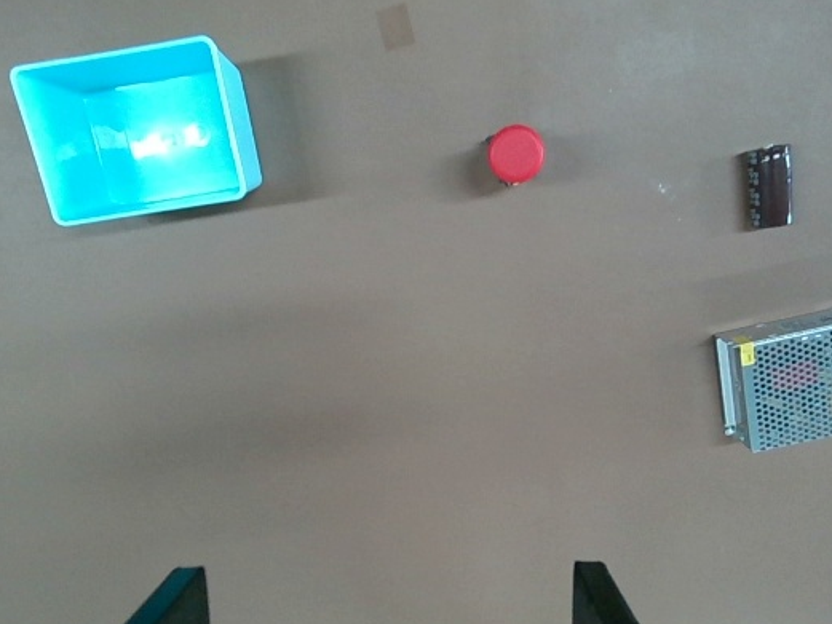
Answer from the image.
(1) Would the red button go between two walls 5 cm apart? (yes/no)
Solution: yes
